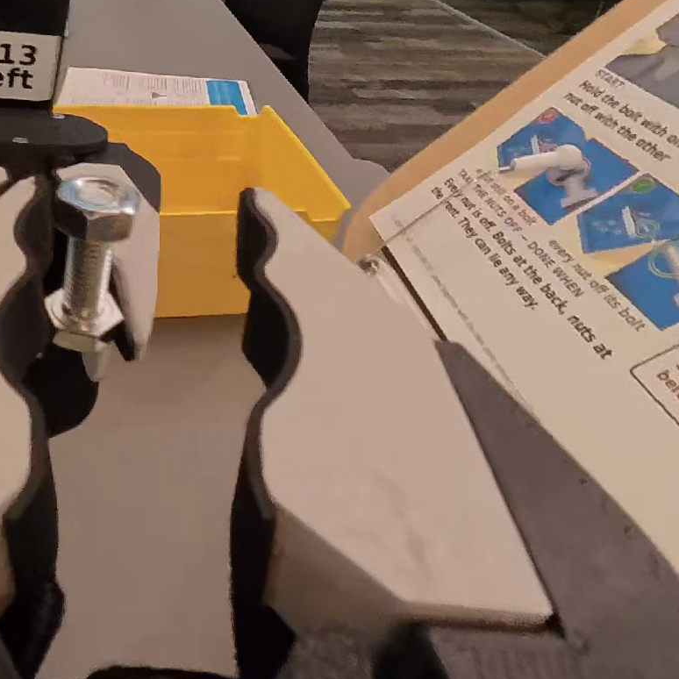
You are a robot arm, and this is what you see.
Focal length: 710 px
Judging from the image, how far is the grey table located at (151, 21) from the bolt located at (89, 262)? 133.3 centimeters
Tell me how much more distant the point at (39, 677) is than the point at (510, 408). 22.6 centimeters
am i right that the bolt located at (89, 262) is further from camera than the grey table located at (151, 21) nope
